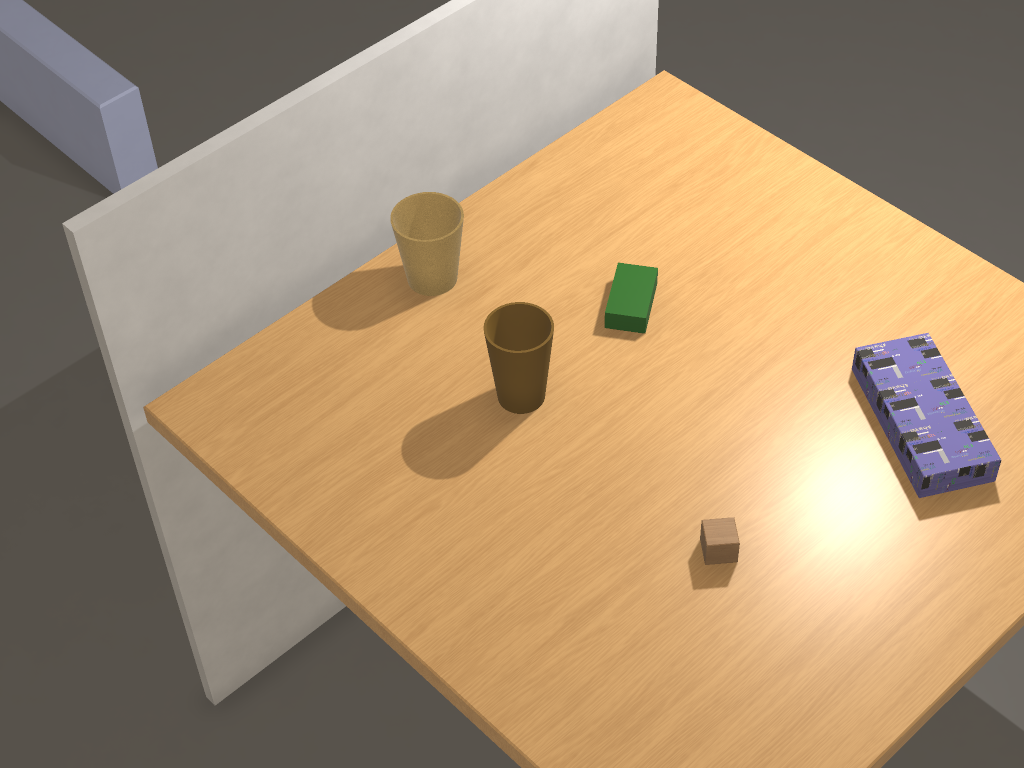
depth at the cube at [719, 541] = 1.7 m.
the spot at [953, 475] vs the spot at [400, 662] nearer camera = The spot at [953, 475].
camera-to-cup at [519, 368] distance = 1.8 m.
